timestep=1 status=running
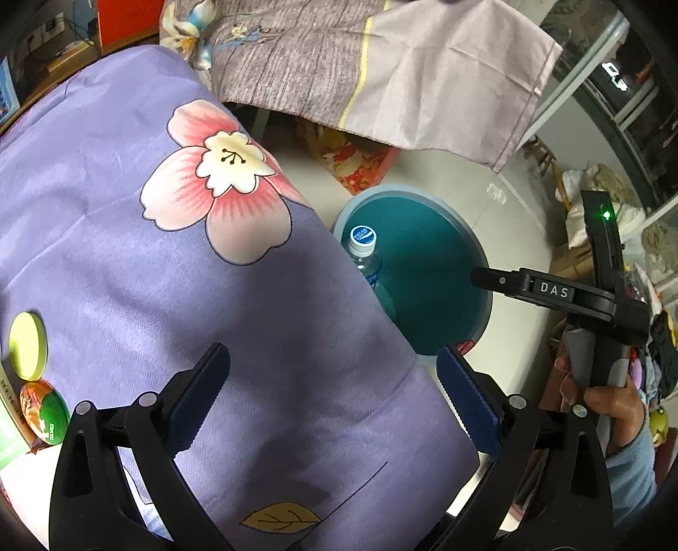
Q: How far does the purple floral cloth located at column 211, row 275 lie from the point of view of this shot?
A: about 160 mm
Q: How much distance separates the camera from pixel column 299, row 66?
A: about 337 mm
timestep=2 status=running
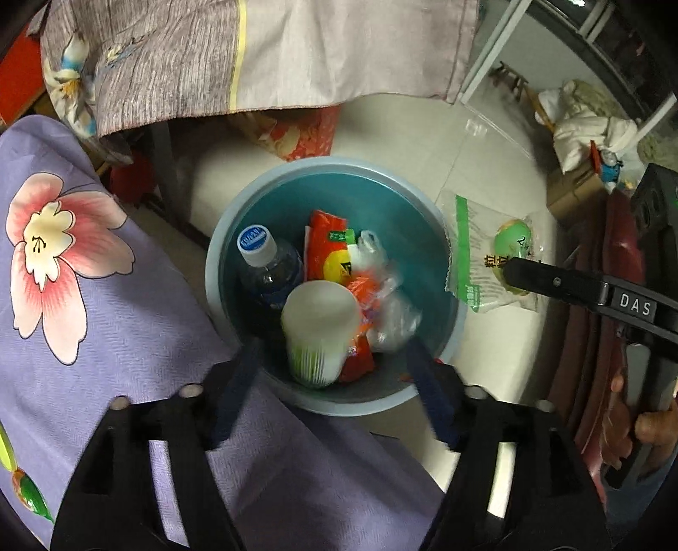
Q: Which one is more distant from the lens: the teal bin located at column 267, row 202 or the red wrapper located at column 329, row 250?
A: the red wrapper
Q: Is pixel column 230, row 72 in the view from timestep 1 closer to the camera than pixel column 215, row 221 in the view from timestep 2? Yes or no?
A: yes
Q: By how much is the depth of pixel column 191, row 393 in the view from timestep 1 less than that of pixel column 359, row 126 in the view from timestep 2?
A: 800 mm
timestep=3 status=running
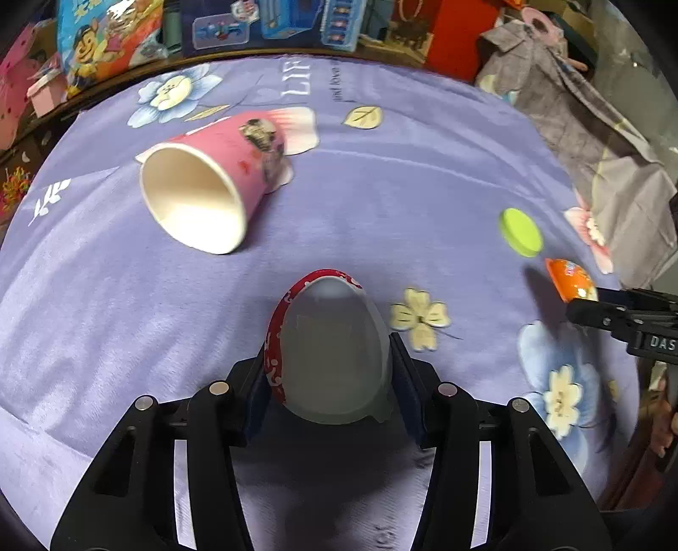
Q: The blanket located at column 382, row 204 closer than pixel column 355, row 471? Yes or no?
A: no
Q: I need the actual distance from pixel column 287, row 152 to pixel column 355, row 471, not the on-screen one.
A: about 237 mm
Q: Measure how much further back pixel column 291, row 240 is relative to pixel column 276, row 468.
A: about 68 mm
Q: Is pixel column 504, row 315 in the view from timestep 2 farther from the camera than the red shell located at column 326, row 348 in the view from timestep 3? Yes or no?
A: yes
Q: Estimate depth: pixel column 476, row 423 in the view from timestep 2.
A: about 60 mm
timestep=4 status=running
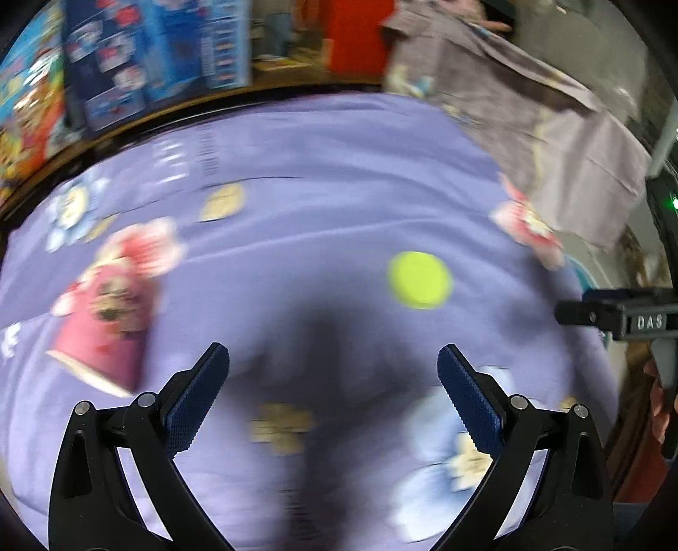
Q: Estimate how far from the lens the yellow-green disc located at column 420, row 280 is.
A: about 223 mm
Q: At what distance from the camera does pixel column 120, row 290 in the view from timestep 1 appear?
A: about 137 mm
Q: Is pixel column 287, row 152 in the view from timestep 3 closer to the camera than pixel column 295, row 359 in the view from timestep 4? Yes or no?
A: no
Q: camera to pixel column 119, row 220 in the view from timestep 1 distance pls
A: about 150 mm
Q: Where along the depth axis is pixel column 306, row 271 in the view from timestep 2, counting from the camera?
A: about 268 mm
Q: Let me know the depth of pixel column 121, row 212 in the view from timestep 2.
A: about 159 mm
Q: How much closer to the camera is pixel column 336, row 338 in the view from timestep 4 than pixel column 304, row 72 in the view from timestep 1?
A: 145 mm
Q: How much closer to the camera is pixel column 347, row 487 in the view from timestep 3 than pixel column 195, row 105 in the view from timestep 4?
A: 351 mm
